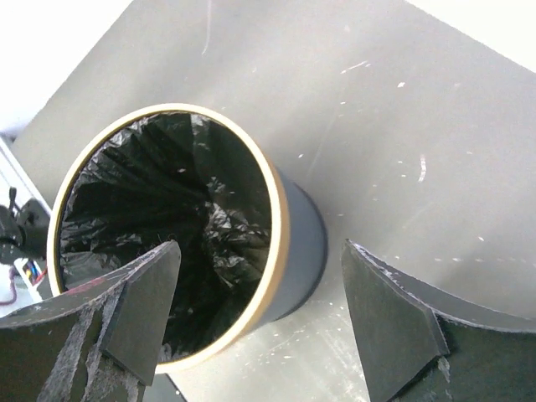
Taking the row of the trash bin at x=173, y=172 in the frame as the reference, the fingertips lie below it.
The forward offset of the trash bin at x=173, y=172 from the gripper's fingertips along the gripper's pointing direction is 201 millimeters.
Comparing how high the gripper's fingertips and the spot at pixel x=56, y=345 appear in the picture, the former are higher.
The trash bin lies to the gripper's left.
